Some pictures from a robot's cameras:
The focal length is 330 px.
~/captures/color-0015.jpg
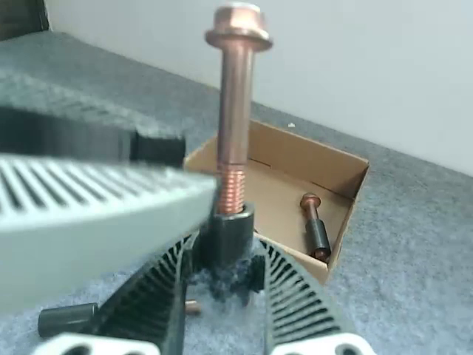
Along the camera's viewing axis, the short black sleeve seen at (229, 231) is 4.1 inches out.
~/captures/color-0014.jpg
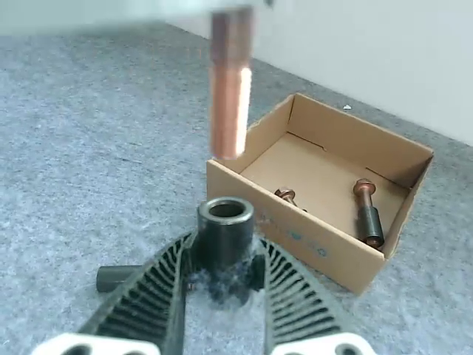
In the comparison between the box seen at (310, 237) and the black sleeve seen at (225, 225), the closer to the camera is the black sleeve.
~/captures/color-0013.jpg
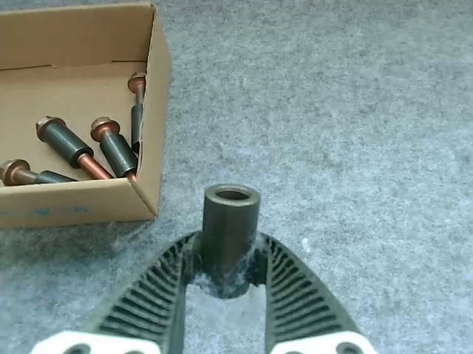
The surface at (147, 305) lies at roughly 3.4 inches from the camera.
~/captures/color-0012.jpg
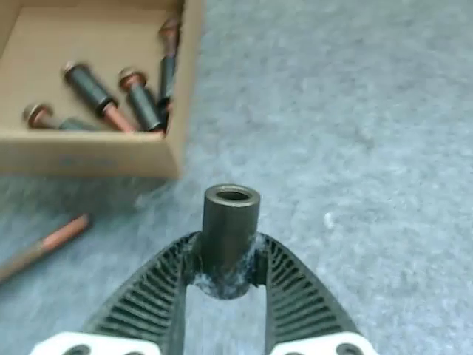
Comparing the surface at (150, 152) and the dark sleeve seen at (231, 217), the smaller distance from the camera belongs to the dark sleeve seen at (231, 217).
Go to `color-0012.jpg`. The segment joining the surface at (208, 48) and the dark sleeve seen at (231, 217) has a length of 7.5 inches.
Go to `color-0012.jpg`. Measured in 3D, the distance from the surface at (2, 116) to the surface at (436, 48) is 12.7 inches.
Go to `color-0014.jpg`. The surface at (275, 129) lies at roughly 14.3 inches from the camera.
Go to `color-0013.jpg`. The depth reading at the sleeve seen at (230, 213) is 4.2 inches.
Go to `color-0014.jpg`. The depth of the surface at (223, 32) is 3.1 inches.
